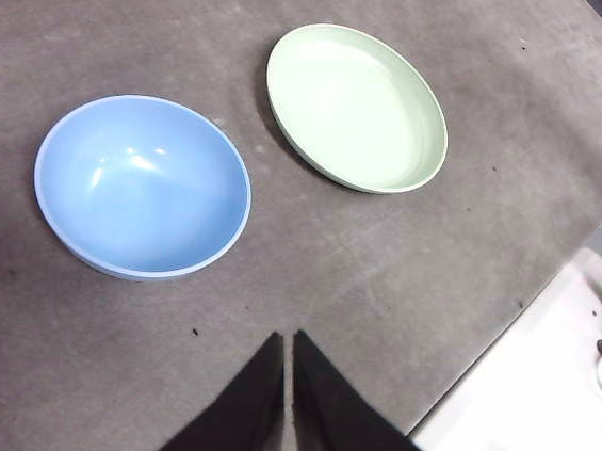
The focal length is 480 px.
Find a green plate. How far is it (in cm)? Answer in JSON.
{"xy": [356, 109], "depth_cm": 50.4}
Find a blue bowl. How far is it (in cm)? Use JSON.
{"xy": [143, 186], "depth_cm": 36.4}
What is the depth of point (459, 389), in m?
0.405
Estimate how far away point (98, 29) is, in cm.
42.3
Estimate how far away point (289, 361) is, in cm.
35.8
